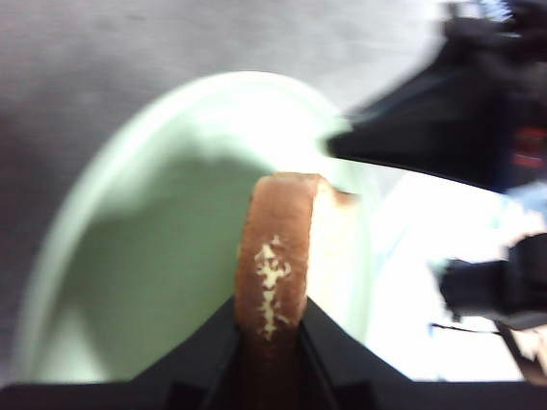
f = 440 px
### Where in the image can you see the crust?
(277, 257)

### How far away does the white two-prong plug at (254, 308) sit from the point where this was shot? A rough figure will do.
I don't see a white two-prong plug.

